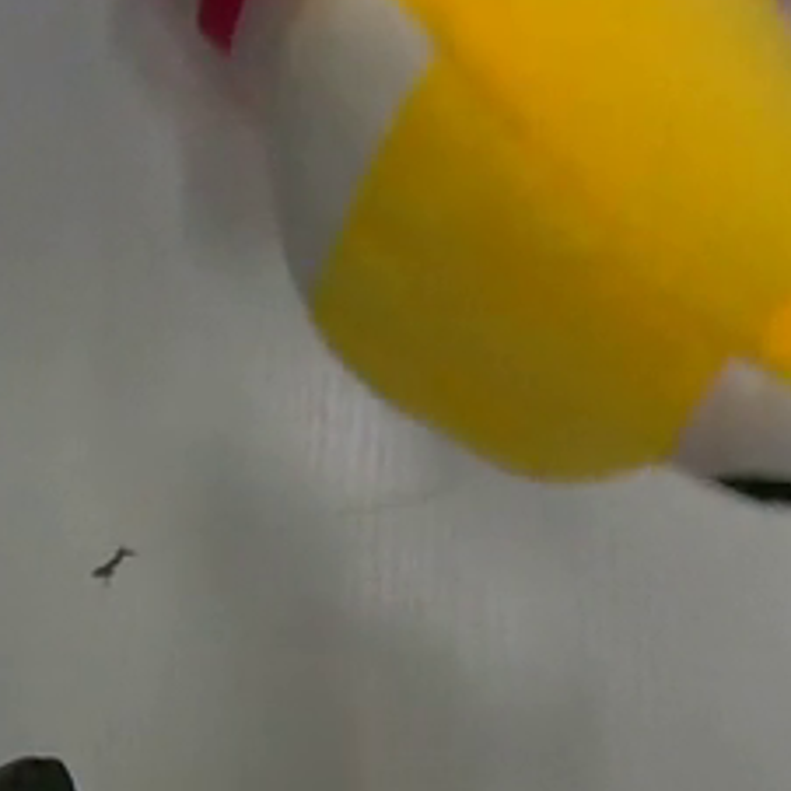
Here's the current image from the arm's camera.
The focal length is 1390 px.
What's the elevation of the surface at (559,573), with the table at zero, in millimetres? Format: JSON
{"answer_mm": 0}
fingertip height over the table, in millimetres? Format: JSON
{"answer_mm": 208}
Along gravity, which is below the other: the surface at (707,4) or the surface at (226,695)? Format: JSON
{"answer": "surface at (226,695)"}
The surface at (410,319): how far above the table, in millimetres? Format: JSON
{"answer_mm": 185}
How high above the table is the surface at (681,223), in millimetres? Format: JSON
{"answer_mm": 214}
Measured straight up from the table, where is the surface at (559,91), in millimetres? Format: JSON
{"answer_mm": 220}
